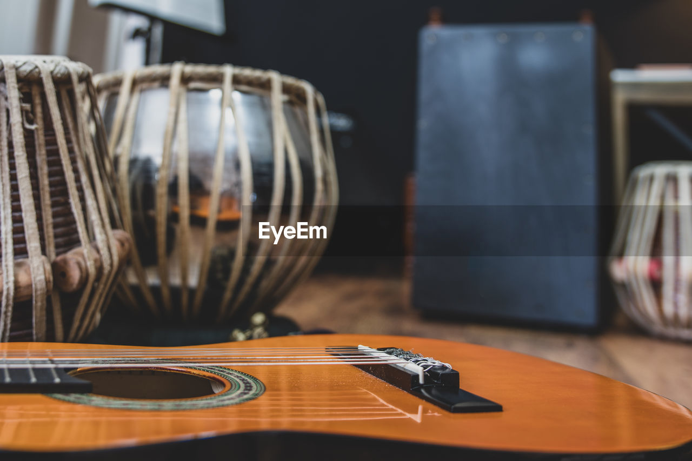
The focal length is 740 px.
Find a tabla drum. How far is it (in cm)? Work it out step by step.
Pixel: (216, 185)
Endpoints: (205, 66), (228, 320)
Size in pixels = sqrt((228 - 205)**2 + (320 - 66)**2) = 255 px
Real size ~ 25.2 cm
Depth = focal length * real size / size in pixels = 740 * 25.2 / 255 = 73.1 cm
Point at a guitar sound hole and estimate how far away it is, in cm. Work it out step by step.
Pixel: (148, 383)
Endpoints: (71, 374), (222, 387)
Size in pixels = sqrt((222 - 71)**2 + (387 - 374)**2) = 152 px
Real size ~ 9.1 cm
Depth = focal length * real size / size in pixels = 740 * 9.1 / 152 = 44.3 cm
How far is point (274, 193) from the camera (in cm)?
74.2
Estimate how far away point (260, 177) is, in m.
0.735
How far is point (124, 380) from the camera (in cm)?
44.6
